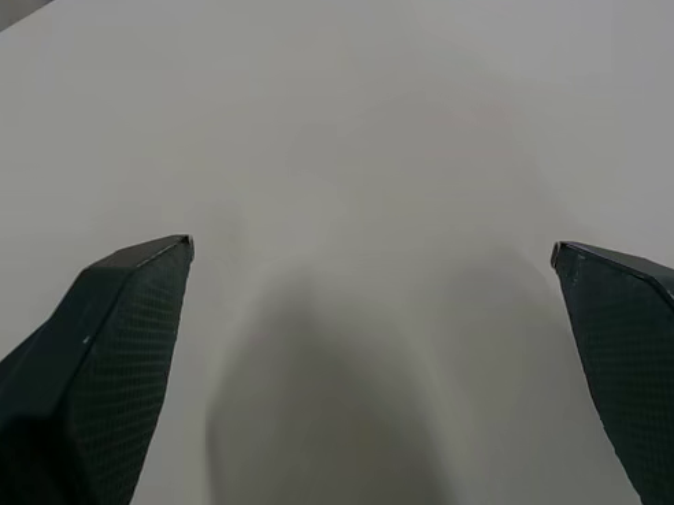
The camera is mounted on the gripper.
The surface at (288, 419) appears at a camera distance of 10.1 cm.
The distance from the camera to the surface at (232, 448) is 9.8 cm.
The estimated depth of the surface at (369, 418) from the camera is 10.0 cm.
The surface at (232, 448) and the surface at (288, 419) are 1.1 cm apart.
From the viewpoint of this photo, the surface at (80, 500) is 6.3 cm away.
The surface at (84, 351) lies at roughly 6.1 cm from the camera.
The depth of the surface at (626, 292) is 7.7 cm.
